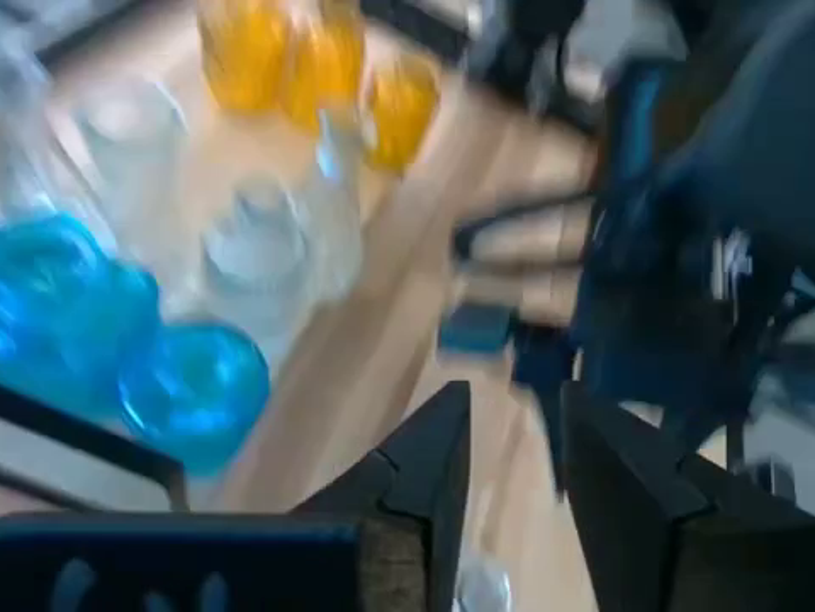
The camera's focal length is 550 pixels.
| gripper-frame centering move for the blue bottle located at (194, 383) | 14.1 centimeters to the left; 6.5 centimeters down |
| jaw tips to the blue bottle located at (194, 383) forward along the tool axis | 13.3 centimeters |
